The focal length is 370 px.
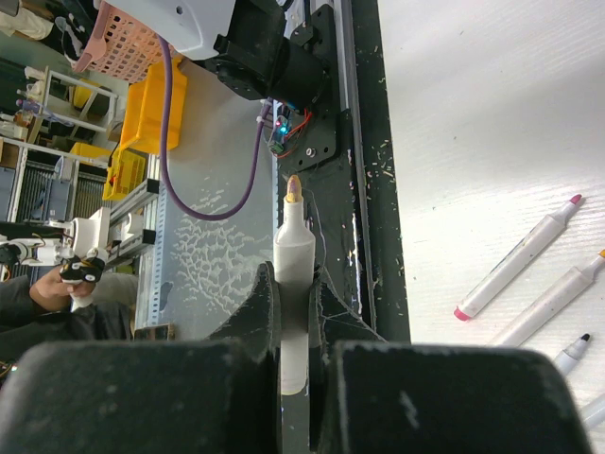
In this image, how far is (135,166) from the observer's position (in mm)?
3294

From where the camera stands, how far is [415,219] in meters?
0.31

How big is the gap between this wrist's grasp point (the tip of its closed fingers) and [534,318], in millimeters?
176

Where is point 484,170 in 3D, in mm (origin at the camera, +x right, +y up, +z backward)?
(137, 43, -276)

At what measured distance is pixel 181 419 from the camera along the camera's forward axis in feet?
0.10

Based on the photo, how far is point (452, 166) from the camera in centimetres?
29.5

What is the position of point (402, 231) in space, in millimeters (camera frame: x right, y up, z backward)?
(87, -3, -321)

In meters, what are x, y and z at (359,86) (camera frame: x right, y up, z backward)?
(0.063, 0.154, -0.401)

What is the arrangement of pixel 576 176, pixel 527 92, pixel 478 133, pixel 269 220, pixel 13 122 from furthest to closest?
pixel 13 122 → pixel 269 220 → pixel 478 133 → pixel 527 92 → pixel 576 176

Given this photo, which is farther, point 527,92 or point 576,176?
point 527,92

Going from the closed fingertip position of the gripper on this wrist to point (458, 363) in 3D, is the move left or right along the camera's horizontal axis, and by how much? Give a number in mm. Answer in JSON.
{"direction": "right", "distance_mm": 16}

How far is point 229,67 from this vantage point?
336 millimetres

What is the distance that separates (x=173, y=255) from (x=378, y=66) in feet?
1.53

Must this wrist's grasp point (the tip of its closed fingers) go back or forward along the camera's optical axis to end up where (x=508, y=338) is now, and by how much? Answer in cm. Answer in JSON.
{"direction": "forward", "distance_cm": 9.2}

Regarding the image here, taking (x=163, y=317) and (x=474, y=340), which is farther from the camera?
(x=163, y=317)

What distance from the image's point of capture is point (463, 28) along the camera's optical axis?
1.007 feet

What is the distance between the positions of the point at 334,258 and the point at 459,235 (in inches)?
5.05

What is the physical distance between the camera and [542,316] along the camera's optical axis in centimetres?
23.0

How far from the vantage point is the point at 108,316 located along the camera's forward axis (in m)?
0.99

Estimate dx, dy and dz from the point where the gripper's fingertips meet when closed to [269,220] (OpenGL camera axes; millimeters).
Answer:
(-39, 26, -311)

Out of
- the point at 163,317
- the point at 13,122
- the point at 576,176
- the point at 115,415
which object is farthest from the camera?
the point at 13,122

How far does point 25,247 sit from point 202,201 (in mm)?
471

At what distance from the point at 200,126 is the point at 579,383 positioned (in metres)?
0.63

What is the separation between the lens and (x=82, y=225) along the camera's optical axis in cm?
89.7

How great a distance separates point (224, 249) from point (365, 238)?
0.802ft

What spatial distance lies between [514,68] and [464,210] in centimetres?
11.0

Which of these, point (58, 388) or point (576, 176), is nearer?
point (58, 388)
